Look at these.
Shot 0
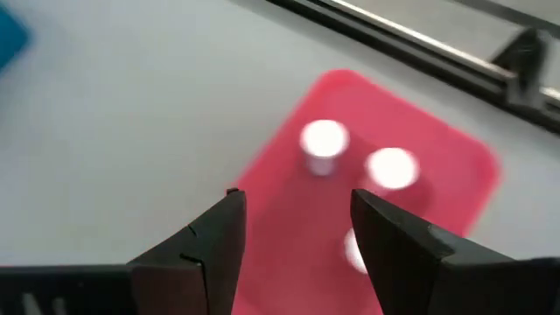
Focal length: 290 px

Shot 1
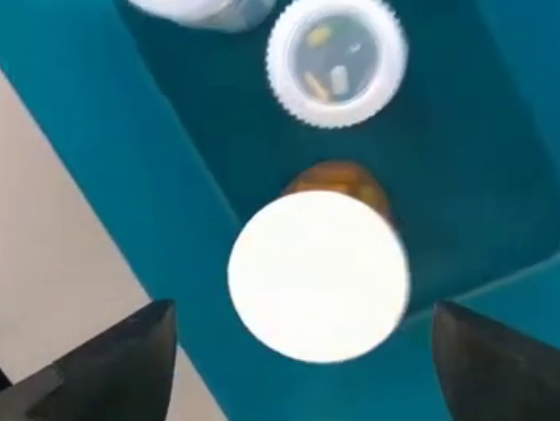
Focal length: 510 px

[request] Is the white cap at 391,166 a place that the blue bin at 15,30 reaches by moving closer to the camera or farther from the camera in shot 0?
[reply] closer
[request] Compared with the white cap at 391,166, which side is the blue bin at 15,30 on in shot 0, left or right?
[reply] left
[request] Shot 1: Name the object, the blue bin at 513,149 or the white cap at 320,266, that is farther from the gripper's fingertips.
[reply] the blue bin
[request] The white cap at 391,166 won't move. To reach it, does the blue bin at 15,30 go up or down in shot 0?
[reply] down
